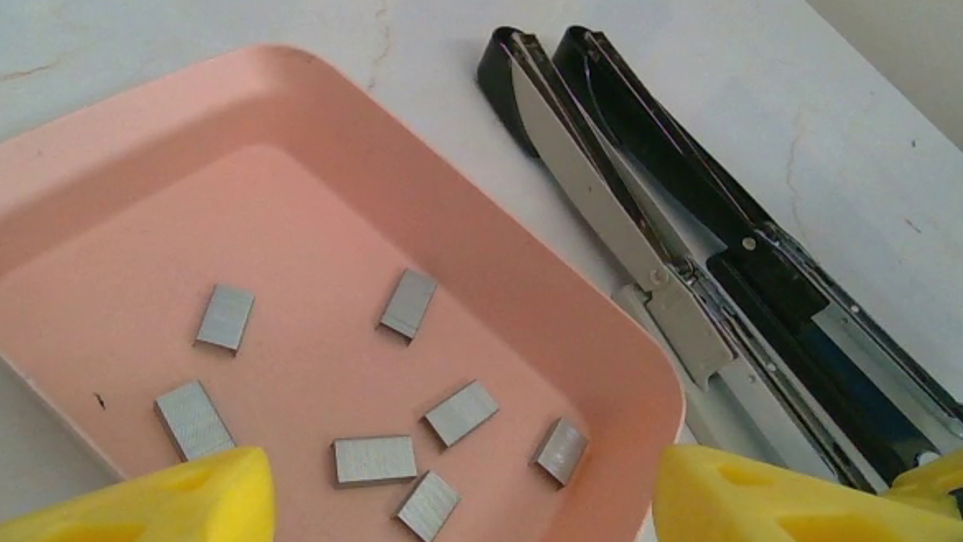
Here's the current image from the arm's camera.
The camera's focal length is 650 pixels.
In gripper-forward terms, how far away is the stapler near (665, 257) from the tips?
(A) 4.3 inches
(B) 6.3 inches
(C) 9.3 inches
(D) 13.6 inches
B
Looking at this frame, how far are the fingertips from the pink tray near (74, 206)?
(A) 12.8 inches
(B) 5.9 inches
(C) 8.7 inches
(D) 18.9 inches
B
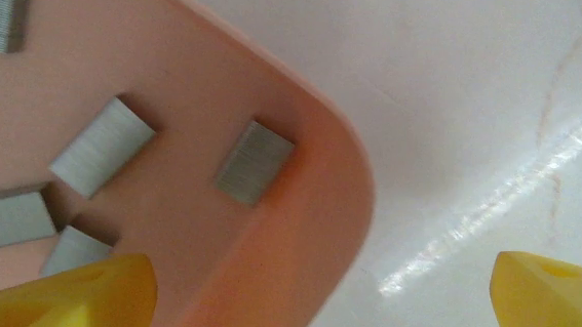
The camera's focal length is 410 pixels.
In gripper-forward terms, how far away is the staples near (255, 162) from the tips?
(A) 0.7 inches
(B) 1.3 inches
(C) 2.4 inches
A
Looking at this frame, how far are the fingertips from the tray near (316, 186)?
(A) 0.9 inches
(B) 1.4 inches
A
